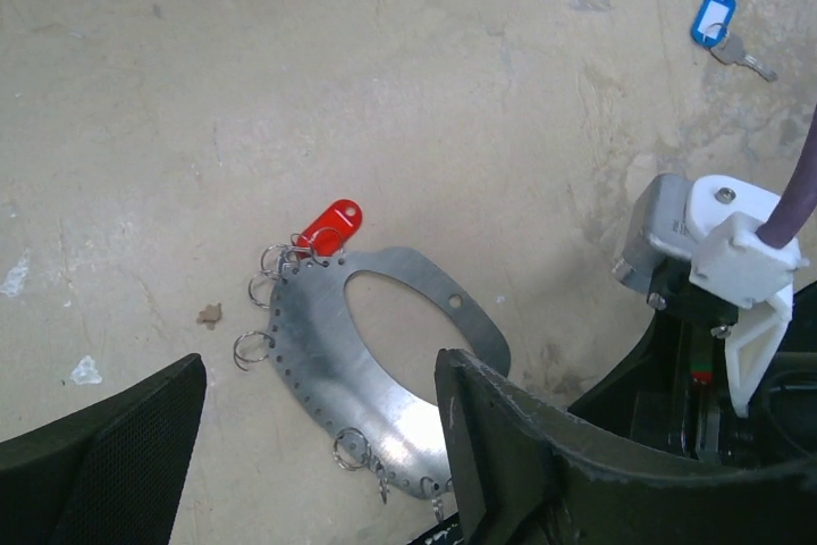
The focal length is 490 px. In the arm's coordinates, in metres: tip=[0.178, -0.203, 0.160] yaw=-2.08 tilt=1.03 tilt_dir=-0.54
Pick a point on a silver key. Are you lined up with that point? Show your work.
Silver key: pixel (729, 51)
Going straight down, the gripper lands at: (322, 361)
Offset right in the picture: about 0.287 m
Offset up in the picture: about 0.221 m
Picture right, in the arm's axes = (cos(yaw), sin(yaw)) = (cos(-2.08), sin(-2.08)) = (-0.487, -0.873)
Picture up, in the arm's axes = (-sin(yaw), cos(yaw)) = (0.873, -0.487)
Move = offset right * picture right + offset up * picture up = 0.287 * (-0.487, -0.873) + 0.221 * (0.873, -0.487) = (0.053, -0.358) m
Target = tip + move = (0.178, -0.203) + (0.053, -0.358) = (0.231, -0.561) m
Length of the move = sqrt(0.053^2 + (-0.358)^2) = 0.362 m
Lined up (within 0.02 m)? 0.362 >= 0.02, so no
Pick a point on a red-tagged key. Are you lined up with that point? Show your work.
Red-tagged key: pixel (337, 221)
Going straight down, the gripper lands at: (322, 361)
Offset right in the picture: about 0.008 m
Offset up in the picture: about 0.086 m
Picture right, in the arm's axes = (cos(yaw), sin(yaw)) = (cos(-2.08), sin(-2.08)) = (-0.487, -0.873)
Picture up, in the arm's axes = (-sin(yaw), cos(yaw)) = (0.873, -0.487)
Move = offset right * picture right + offset up * picture up = 0.008 * (-0.487, -0.873) + 0.086 * (0.873, -0.487) = (0.071, -0.049) m
Target = tip + move = (0.178, -0.203) + (0.071, -0.049) = (0.249, -0.252) m
Length of the move = sqrt(0.071^2 + (-0.049)^2) = 0.086 m
Lined up (within 0.02 m)? 0.086 >= 0.02, so no
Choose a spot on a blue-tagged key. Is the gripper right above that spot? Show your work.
Blue-tagged key: pixel (708, 31)
Going straight down, the gripper lands at: (322, 361)
Offset right in the picture: about 0.270 m
Offset up in the picture: about 0.234 m
Picture right, in the arm's axes = (cos(yaw), sin(yaw)) = (cos(-2.08), sin(-2.08)) = (-0.487, -0.873)
Picture up, in the arm's axes = (-sin(yaw), cos(yaw)) = (0.873, -0.487)
Move = offset right * picture right + offset up * picture up = 0.270 * (-0.487, -0.873) + 0.234 * (0.873, -0.487) = (0.073, -0.350) m
Target = tip + move = (0.178, -0.203) + (0.073, -0.350) = (0.251, -0.553) m
Length of the move = sqrt(0.073^2 + (-0.350)^2) = 0.358 m
Lined up (within 0.02 m)? 0.358 >= 0.02, so no
